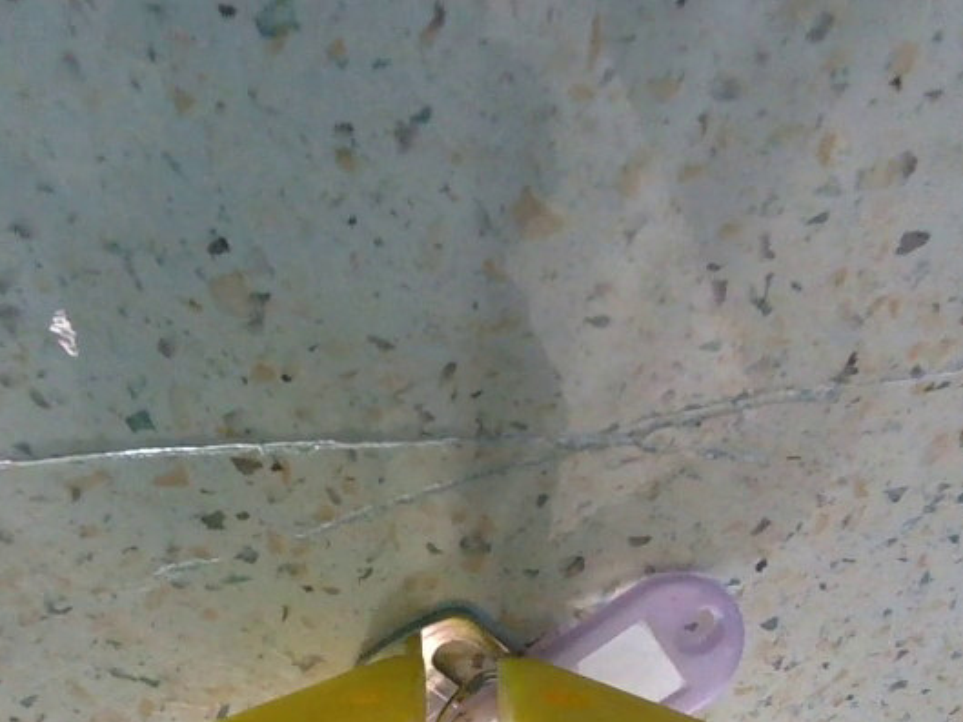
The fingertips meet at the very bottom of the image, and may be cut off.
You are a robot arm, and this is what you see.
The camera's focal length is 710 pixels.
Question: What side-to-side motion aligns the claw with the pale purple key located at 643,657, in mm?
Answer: right: 25 millimeters

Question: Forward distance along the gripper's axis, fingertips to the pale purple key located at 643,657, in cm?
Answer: 0.5 centimeters

